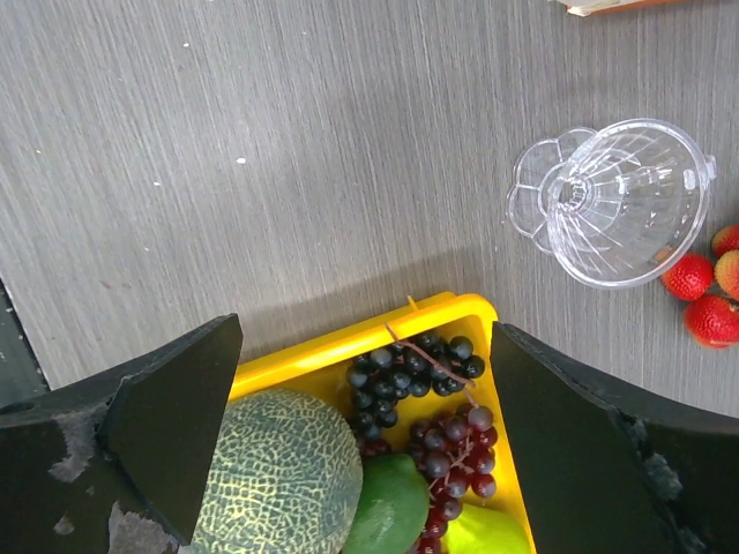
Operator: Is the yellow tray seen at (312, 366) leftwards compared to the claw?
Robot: Yes.
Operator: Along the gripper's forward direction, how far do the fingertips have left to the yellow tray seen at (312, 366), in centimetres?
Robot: Close to 6.9 cm.
